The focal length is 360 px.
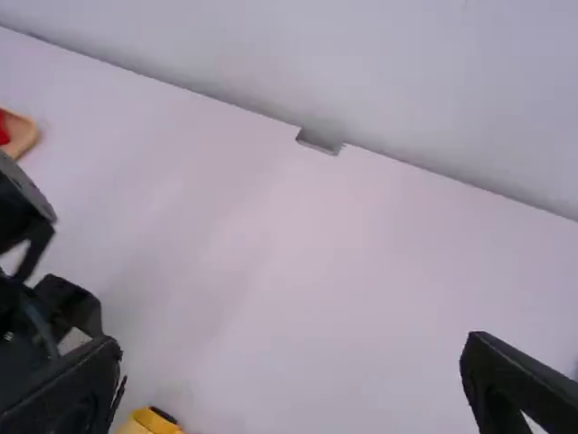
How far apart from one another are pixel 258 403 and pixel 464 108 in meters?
0.40

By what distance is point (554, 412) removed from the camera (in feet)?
0.20

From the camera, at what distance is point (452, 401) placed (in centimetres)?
33.6

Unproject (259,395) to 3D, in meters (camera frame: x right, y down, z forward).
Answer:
(-0.027, 0.166, 0.332)

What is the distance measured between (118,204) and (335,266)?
27.6cm

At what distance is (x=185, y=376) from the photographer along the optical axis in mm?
338

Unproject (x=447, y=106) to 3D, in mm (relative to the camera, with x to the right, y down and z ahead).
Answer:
(196, -137, 445)

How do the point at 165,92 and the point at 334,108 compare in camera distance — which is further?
the point at 165,92

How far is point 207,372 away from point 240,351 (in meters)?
0.04

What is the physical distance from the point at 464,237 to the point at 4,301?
45.8 centimetres

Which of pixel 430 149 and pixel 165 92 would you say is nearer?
pixel 430 149

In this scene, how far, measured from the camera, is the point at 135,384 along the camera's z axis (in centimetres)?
33.2

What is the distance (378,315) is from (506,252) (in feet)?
0.61

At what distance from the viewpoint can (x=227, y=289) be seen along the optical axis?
1.277 ft

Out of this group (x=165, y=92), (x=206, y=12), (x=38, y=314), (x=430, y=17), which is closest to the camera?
(x=38, y=314)

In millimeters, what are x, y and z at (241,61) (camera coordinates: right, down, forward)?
(-69, -225, 523)

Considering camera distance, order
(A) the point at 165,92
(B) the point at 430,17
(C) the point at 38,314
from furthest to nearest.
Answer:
(A) the point at 165,92 → (B) the point at 430,17 → (C) the point at 38,314

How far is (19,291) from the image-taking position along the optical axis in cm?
25.3

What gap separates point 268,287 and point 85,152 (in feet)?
1.05

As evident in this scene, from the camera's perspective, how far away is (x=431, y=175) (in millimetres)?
497

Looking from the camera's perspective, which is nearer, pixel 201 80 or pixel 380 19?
pixel 380 19

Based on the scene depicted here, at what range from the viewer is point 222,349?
13.90 inches

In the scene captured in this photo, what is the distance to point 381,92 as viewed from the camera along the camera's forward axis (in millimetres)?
468
